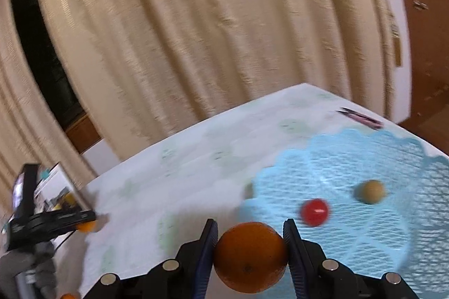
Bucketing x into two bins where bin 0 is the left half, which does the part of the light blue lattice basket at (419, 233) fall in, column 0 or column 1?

Column 1.

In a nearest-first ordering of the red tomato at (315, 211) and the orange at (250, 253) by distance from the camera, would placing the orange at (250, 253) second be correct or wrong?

Wrong.

